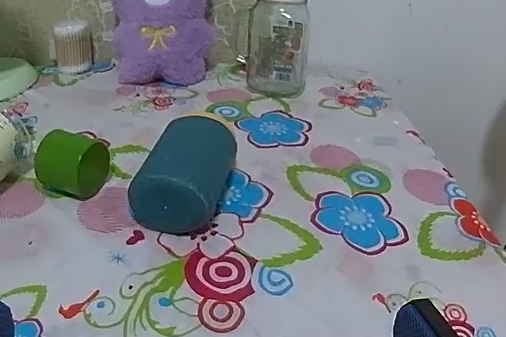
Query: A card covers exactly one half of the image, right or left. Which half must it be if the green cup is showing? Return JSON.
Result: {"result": "right"}
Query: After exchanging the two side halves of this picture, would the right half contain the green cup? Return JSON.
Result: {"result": "yes"}
